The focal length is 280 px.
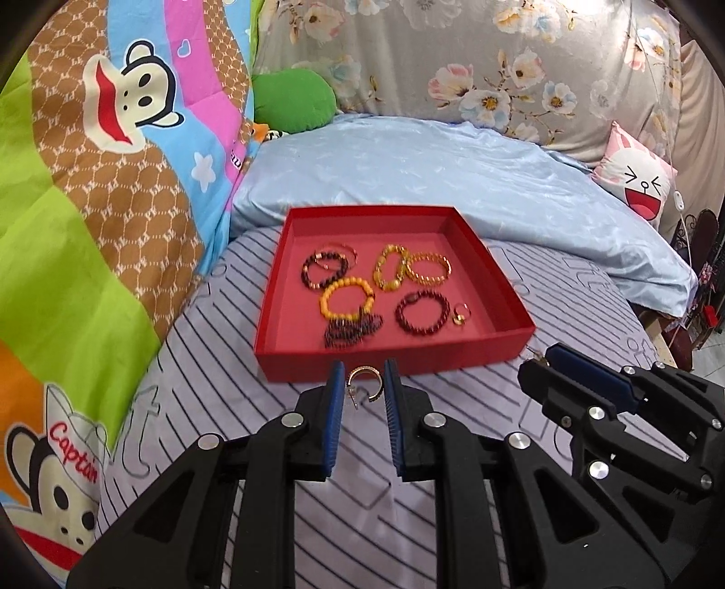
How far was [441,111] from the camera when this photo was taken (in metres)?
0.92

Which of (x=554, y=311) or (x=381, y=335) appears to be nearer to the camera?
(x=381, y=335)

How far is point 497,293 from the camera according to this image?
0.923ft

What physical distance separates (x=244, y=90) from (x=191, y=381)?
0.59m

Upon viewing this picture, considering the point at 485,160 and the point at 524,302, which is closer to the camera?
the point at 524,302

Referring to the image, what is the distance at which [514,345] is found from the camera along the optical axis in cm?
22.5

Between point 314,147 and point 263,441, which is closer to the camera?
point 263,441

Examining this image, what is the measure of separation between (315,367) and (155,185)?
28.6cm

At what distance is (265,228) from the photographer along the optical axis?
1.382 feet

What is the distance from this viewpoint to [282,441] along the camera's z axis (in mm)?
68

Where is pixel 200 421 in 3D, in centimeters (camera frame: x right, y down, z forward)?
(-14.0, 10.9, 19.3)

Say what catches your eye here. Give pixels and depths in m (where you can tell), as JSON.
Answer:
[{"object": "floral cushion", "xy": [452, 59]}, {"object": "gold hoop earring", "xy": [361, 370]}, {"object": "red tray", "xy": [407, 358], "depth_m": 0.215}, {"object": "cartoon quilt", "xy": [90, 181]}, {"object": "pale blue pillow", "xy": [407, 168], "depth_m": 0.538}, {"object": "striped bedsheet", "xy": [190, 376], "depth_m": 0.222}]

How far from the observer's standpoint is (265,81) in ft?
2.30

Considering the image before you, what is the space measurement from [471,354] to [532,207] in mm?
402

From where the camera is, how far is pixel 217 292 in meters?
0.31

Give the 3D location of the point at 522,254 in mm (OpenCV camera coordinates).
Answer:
(251, -62, 384)

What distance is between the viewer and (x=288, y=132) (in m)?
0.79

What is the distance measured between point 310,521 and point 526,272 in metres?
0.39
